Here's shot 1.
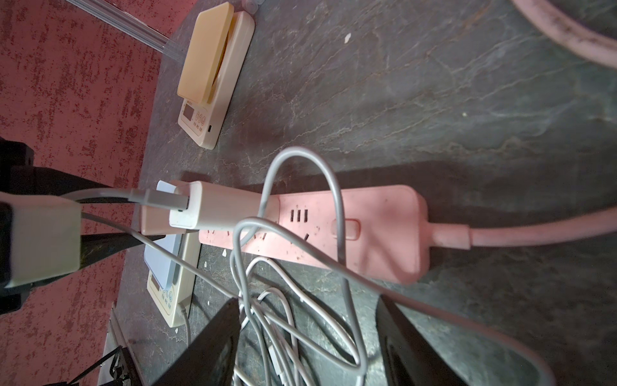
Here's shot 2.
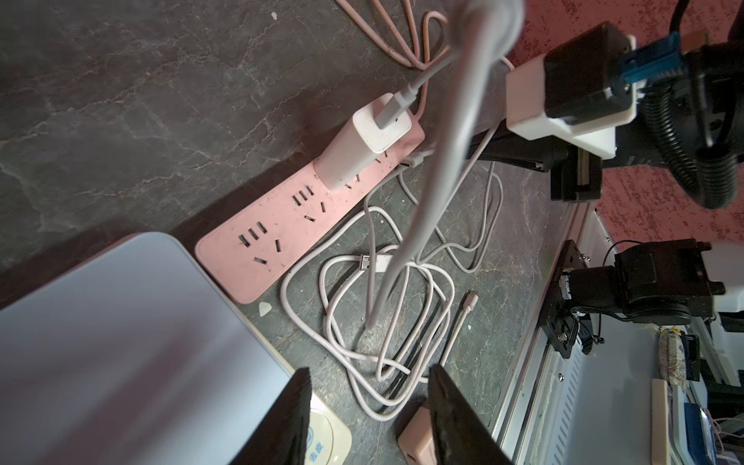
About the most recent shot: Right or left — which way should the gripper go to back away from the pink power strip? right
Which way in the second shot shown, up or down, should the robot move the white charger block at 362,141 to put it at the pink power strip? down
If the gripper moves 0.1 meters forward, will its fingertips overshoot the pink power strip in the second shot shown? Yep
